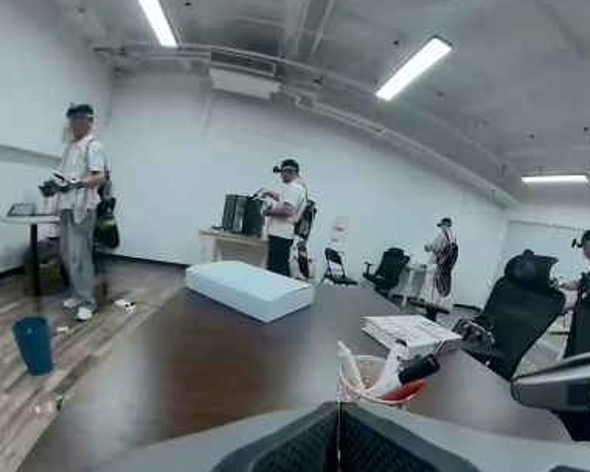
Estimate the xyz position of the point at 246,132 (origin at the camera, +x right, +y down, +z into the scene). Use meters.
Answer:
(-0.823, -1.710, 3.902)

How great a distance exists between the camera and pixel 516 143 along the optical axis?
334.8cm

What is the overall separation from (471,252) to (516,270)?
4.452 m

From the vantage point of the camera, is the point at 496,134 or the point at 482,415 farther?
the point at 496,134

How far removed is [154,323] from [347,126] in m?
4.360

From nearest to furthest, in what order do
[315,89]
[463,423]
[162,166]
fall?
[463,423] → [315,89] → [162,166]

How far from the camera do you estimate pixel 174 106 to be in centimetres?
374.9

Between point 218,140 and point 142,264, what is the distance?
7.726ft

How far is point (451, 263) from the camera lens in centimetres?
340.9

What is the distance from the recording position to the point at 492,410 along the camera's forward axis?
25.0 centimetres

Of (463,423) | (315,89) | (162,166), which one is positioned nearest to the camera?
(463,423)

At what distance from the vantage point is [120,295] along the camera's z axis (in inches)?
91.81

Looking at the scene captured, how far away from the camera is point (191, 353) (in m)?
0.357

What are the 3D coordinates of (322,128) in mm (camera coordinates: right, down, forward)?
(423, -1883, 4022)

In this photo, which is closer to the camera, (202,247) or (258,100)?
(202,247)

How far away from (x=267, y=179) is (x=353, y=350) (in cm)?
373.5

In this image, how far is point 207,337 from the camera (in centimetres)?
41.9

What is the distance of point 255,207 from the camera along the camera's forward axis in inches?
128.65

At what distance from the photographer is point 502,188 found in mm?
4089

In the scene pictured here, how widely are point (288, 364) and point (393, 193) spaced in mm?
4337

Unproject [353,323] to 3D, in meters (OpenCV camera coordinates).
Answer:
(0.164, 0.250, 0.622)

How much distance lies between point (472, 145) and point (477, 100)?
861 mm

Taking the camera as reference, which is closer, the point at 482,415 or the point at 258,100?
the point at 482,415
